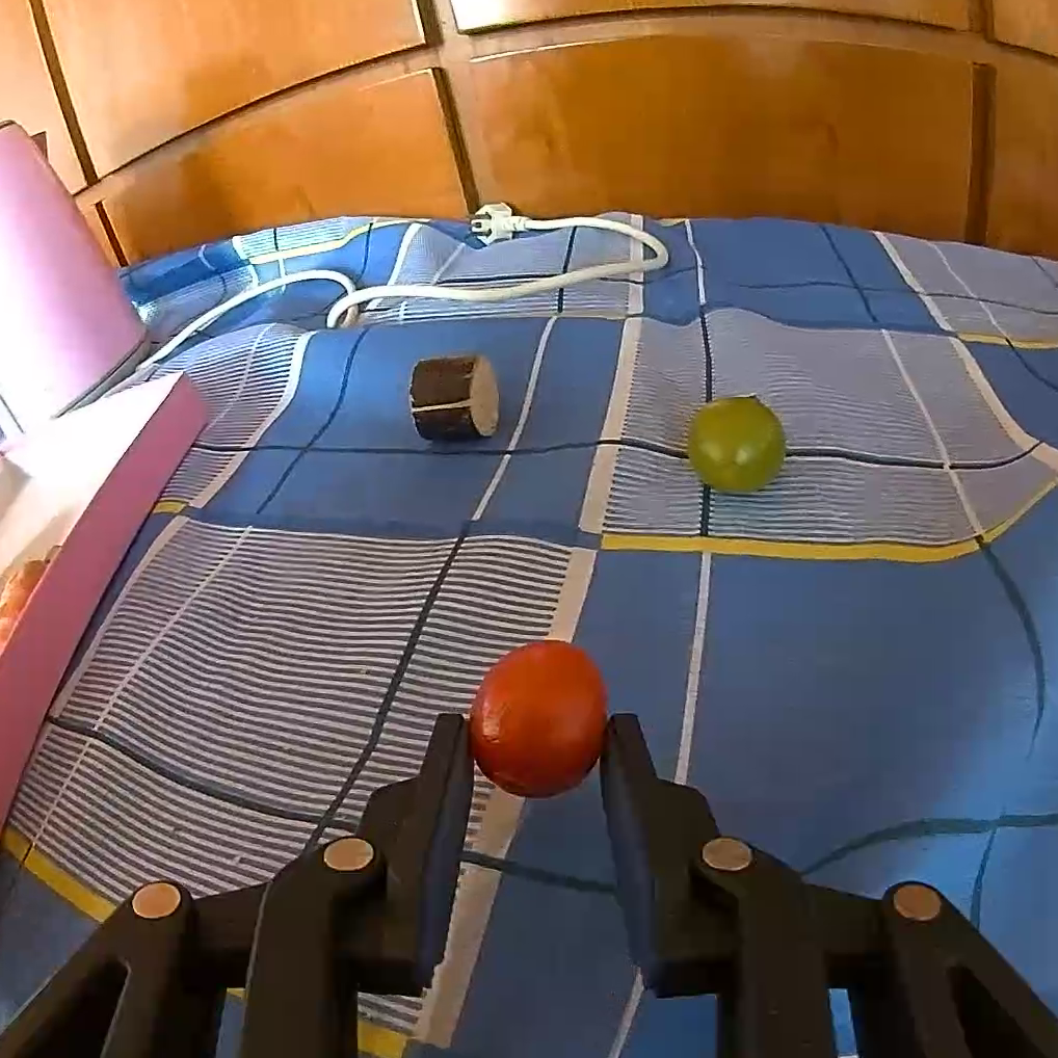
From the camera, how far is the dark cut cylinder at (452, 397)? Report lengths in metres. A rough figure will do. about 0.24 metres
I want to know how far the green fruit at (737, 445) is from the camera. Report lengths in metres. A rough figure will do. about 0.20 metres
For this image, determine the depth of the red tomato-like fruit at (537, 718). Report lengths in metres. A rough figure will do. about 0.11 metres
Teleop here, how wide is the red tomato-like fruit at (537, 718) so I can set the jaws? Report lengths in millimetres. about 25 millimetres
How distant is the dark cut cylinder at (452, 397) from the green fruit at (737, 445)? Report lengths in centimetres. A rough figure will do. about 11 centimetres
